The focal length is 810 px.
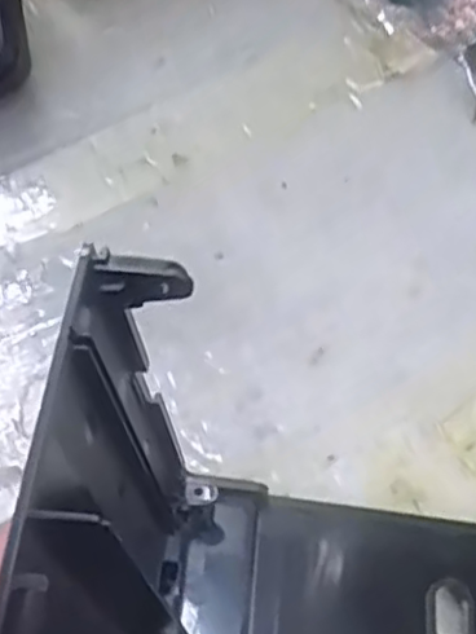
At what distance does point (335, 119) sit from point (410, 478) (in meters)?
0.179

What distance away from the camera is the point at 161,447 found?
0.795 feet

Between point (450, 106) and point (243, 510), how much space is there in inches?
8.97

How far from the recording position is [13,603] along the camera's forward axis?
132mm

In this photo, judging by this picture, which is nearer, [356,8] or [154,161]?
[154,161]

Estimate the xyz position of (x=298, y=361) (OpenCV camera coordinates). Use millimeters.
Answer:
(23, 18, 323)

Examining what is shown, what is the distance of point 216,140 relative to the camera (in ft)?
1.268

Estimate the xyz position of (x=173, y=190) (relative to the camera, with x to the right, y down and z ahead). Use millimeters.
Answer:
(-29, -54, 362)

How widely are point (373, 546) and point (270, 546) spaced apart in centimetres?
3.5

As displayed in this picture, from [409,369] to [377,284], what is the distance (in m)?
0.040

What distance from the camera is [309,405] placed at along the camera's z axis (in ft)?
1.023

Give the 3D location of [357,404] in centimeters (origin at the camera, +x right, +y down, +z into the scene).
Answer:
(4.5, 3.4, 31.5)

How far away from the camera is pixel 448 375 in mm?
324

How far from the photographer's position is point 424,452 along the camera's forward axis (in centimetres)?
30.5

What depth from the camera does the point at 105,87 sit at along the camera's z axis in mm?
392

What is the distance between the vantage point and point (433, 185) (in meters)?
0.383

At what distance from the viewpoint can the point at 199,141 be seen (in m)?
0.386

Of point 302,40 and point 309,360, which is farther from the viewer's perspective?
point 302,40

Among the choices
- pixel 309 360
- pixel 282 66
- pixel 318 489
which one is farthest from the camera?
pixel 282 66

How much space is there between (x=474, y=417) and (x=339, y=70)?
0.187 m

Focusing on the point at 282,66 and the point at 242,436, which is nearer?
the point at 242,436

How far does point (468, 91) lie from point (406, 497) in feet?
0.686

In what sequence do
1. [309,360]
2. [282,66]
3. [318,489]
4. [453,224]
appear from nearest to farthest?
[318,489] → [309,360] → [453,224] → [282,66]
